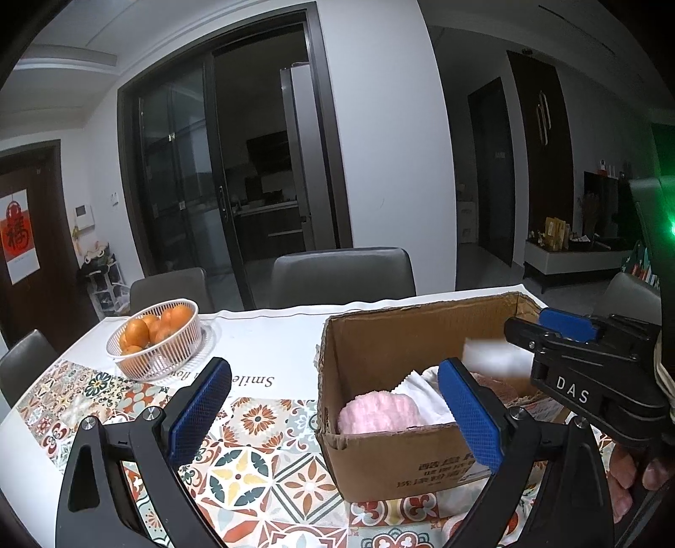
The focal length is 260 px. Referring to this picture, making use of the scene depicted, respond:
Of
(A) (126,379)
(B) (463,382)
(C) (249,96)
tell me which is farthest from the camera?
(C) (249,96)

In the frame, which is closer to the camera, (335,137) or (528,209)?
(335,137)

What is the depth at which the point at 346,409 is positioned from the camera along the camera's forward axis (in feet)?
0.676

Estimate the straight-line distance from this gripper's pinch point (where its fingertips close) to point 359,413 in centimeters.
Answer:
9.7

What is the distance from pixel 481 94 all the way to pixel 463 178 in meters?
1.289

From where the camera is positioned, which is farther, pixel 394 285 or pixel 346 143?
pixel 346 143

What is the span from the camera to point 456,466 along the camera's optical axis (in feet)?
0.521

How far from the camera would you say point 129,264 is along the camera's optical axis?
155.8cm

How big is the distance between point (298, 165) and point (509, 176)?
2.191 meters

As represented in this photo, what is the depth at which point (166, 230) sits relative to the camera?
5.137 feet

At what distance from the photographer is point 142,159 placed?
1320mm

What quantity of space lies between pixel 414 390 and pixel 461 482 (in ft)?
0.394

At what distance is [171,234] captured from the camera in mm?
1578

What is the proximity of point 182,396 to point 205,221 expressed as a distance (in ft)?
5.626

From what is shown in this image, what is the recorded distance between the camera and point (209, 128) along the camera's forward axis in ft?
4.042

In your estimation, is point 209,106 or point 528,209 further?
point 528,209

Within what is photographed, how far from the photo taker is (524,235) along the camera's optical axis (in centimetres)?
200.9

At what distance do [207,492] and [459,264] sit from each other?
2.939m

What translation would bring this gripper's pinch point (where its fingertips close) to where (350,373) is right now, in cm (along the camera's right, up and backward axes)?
(2.0, -6.8, -16.6)

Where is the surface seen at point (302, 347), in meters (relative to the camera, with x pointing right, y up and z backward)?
(-0.061, -0.115, -0.479)

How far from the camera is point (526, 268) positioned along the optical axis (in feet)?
6.643

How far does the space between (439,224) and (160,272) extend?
6.475 ft

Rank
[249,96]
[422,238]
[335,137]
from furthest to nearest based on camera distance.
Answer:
[249,96]
[422,238]
[335,137]

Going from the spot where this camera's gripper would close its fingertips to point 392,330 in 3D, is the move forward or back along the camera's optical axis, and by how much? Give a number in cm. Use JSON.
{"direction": "forward", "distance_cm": 14.0}

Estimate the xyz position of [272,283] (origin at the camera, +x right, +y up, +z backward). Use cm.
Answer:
(-16.4, 0.8, -67.5)

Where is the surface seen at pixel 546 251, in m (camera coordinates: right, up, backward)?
(1.767, 0.294, -1.609)

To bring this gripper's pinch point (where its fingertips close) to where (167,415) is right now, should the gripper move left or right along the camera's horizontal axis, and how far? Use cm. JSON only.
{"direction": "left", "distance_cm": 5.7}
